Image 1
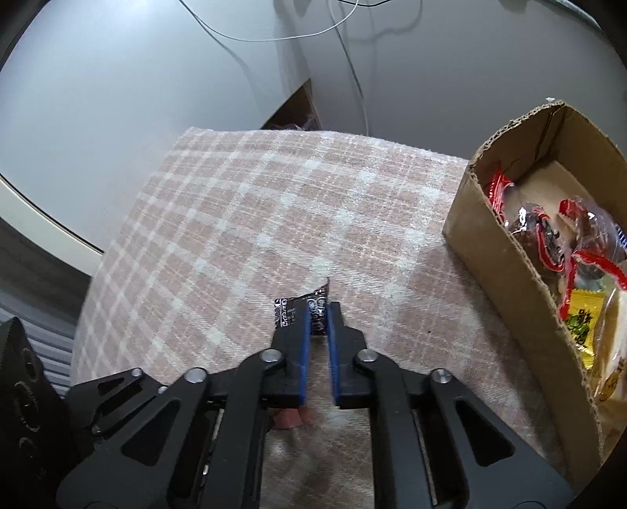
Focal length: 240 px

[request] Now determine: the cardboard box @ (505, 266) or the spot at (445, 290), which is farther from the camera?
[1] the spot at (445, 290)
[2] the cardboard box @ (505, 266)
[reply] 1
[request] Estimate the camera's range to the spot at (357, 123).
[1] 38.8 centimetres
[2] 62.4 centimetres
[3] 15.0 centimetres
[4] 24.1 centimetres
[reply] 2
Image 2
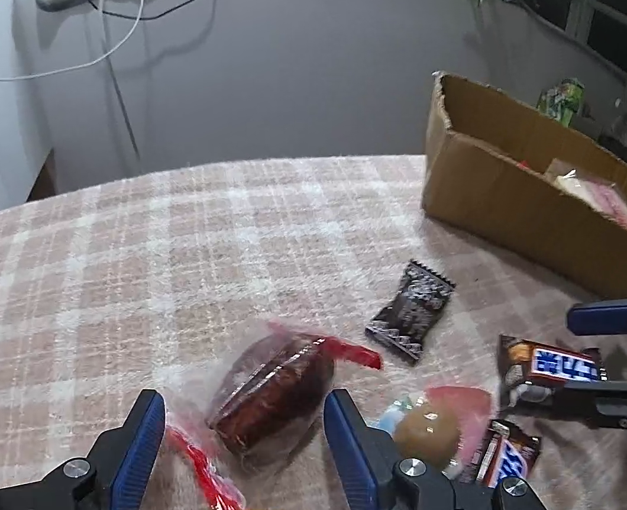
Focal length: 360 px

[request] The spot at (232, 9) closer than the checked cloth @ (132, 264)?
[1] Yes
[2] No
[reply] 2
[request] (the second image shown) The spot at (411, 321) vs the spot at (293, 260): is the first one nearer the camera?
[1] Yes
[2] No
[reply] 1
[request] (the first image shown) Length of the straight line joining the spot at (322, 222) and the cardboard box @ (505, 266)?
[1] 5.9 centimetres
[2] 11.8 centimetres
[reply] 2
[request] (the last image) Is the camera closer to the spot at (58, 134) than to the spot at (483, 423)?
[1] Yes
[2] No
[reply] 2
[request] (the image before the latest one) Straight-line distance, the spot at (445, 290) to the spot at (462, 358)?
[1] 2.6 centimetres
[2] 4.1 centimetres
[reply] 2
